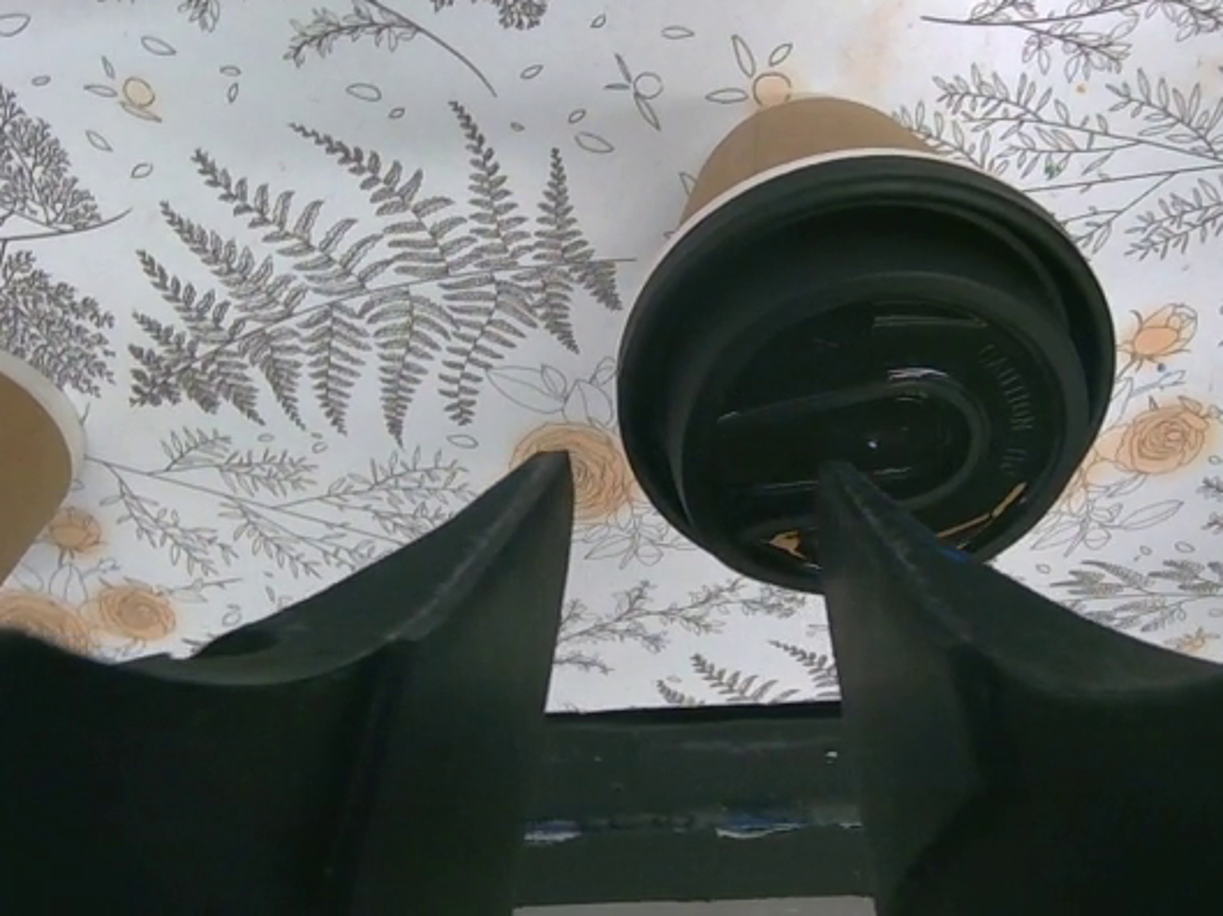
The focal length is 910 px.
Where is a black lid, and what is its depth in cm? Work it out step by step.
Pixel: (888, 315)
Edge pixels: (620, 412), (1109, 319)
Apparent size = √((1109 − 620)² + (412 − 319)²) = 498 px
Real size ≈ 7.8 cm
Depth = focal length × real size ÷ apparent size = 910 × 7.8 ÷ 498 = 14.3 cm
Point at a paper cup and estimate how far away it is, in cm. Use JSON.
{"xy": [31, 440], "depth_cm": 26.2}
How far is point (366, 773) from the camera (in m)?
0.061
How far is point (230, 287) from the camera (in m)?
0.260
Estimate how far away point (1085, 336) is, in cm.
14.3
